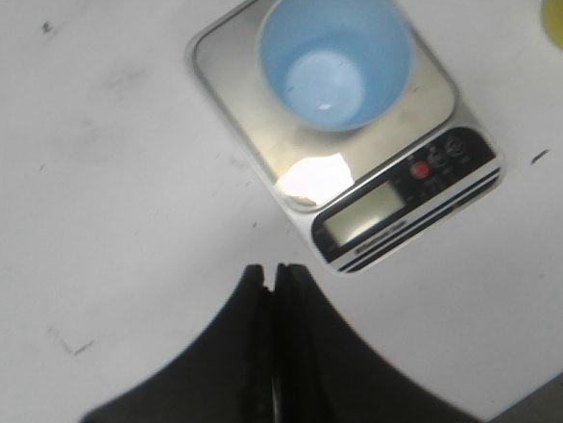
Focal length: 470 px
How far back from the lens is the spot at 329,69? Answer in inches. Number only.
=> 12.3
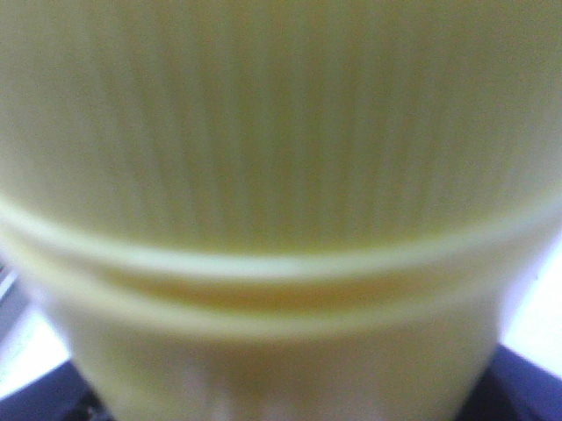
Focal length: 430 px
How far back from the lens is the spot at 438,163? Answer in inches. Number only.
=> 4.7
